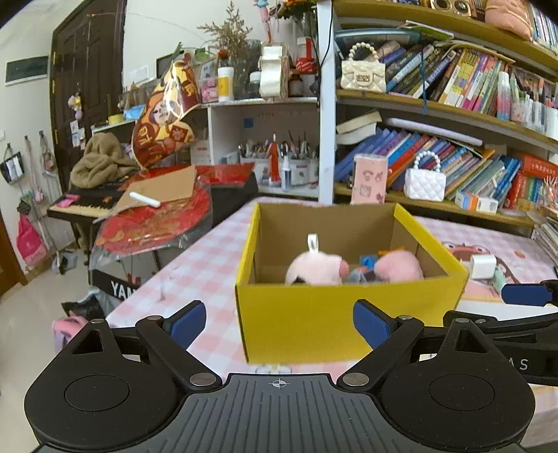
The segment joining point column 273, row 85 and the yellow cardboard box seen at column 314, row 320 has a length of 0.579 metres.
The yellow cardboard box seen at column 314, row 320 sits 0.235 metres from the camera.
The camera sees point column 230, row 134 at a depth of 0.922 metres.
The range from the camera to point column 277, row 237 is 0.424 metres.
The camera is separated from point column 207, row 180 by 0.749 metres.
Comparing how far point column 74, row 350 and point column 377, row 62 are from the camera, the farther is point column 377, row 62.
